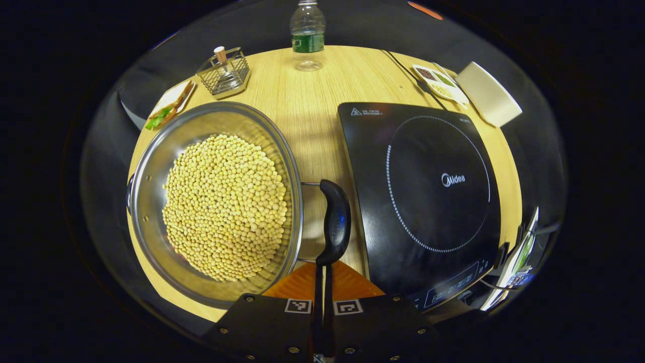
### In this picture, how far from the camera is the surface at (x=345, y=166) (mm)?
About 187 millimetres.

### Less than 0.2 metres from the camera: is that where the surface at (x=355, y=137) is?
yes

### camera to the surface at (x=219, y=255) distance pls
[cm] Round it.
Roughly 15 centimetres.

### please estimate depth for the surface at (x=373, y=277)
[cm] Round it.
About 12 centimetres.

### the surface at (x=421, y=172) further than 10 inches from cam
no

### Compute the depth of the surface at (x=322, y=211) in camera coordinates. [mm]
Approximately 177 millimetres.

